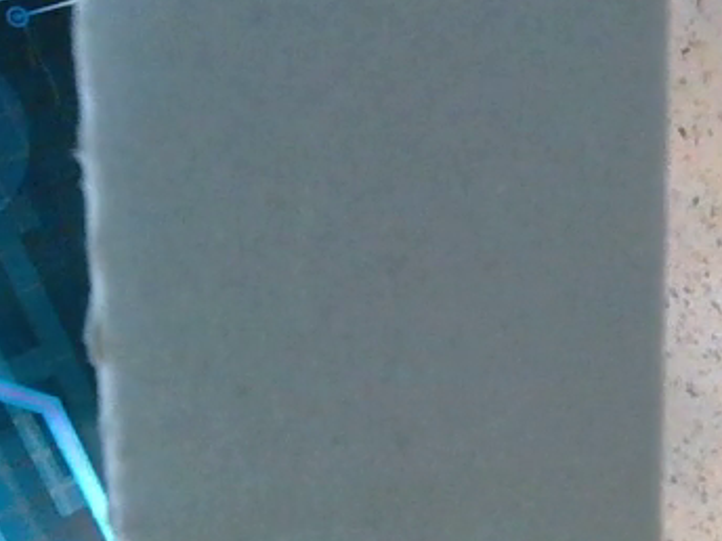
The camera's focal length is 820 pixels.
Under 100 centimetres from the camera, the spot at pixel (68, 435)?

yep

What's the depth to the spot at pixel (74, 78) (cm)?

Around 79 centimetres.

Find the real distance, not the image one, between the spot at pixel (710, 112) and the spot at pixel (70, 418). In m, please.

They're about 0.71 metres apart.

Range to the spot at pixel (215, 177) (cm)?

Approximately 5 centimetres.

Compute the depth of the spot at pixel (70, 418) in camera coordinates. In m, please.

That's 0.78 metres.

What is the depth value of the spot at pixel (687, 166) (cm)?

Depth: 19 centimetres.

